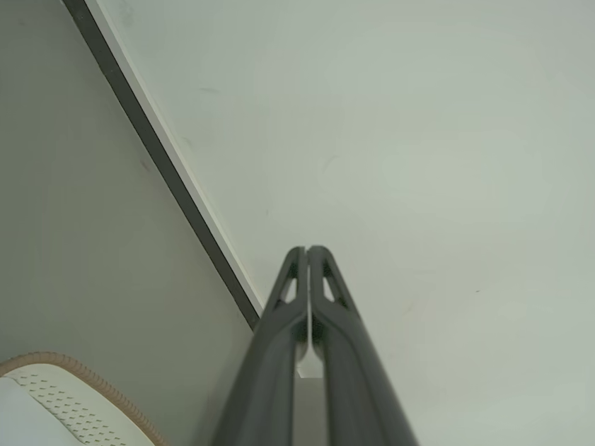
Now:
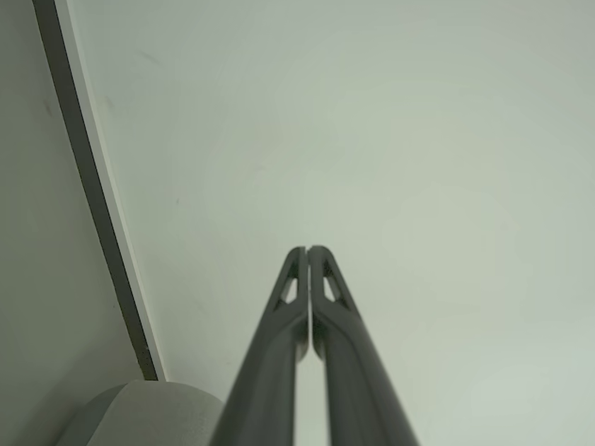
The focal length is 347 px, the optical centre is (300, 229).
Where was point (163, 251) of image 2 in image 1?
[268, 261]
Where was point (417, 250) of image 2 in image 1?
[528, 191]
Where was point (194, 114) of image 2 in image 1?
[260, 126]
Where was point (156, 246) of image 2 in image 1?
[261, 257]
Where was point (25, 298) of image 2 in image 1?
[168, 326]
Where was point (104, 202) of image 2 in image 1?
[208, 230]
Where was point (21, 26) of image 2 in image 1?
[104, 102]
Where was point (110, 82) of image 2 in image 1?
[183, 124]
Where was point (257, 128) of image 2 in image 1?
[321, 119]
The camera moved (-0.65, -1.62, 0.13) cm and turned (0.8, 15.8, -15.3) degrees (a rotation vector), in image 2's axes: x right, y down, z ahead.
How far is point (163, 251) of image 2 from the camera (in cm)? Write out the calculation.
Match in image 1: (268, 261)
Lens distortion: small
Without the rotation = (268, 261) rotated by (-0.8, -15.8, 15.3) degrees = (159, 245)
Shift in y = 245 − 251 = -6 px, too small to triangulate
Depth by eye ≈ 78.2 cm
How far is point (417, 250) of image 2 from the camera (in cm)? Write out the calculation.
Match in image 1: (528, 191)
Lens distortion: small
Without the rotation = (528, 191) rotated by (-0.8, -15.8, 15.3) degrees = (411, 242)
Shift in y = 242 − 250 = -8 px, too small to triangulate
Depth by eye ≈ 75.2 cm
